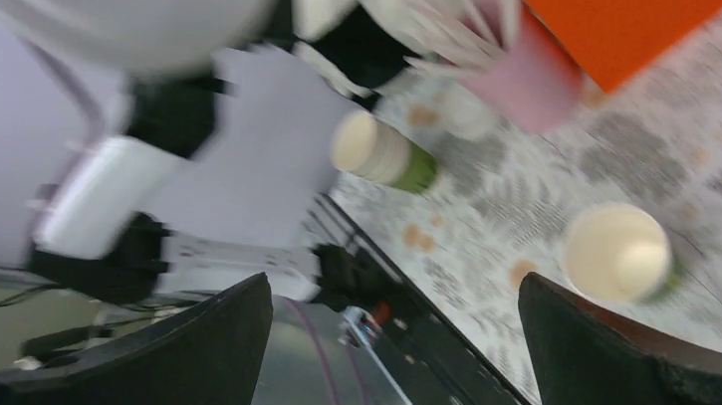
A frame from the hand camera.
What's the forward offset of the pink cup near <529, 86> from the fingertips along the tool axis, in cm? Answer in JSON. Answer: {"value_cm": 36.2}
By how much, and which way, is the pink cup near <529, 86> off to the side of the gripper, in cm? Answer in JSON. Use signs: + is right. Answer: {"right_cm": 15.3}
